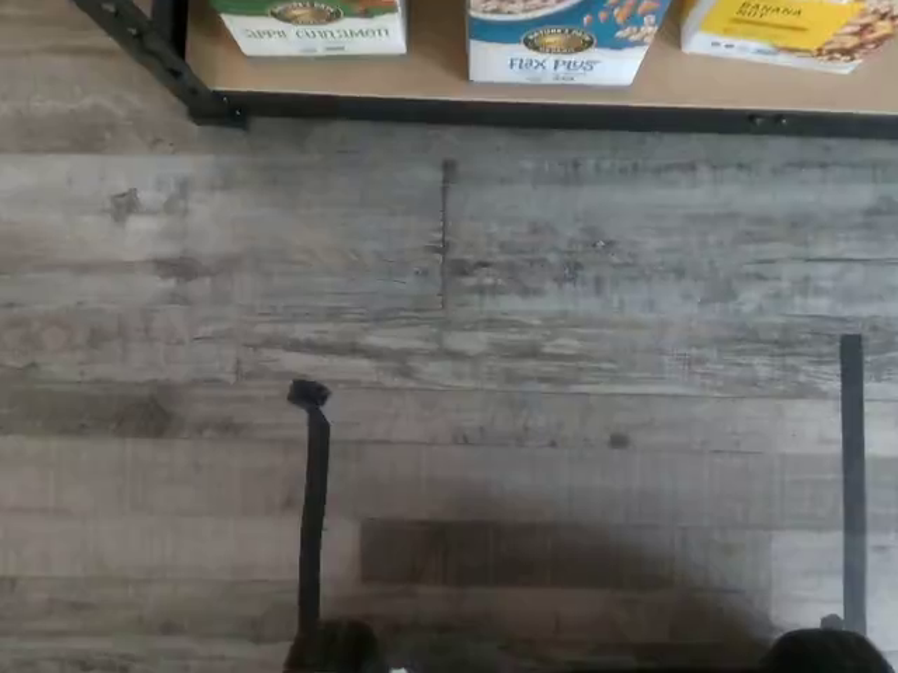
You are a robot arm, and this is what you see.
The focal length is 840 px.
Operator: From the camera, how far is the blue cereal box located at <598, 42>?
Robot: approximately 577mm
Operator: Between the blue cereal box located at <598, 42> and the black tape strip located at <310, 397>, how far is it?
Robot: approximately 373mm
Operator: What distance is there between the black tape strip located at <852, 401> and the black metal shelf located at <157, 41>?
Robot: approximately 612mm
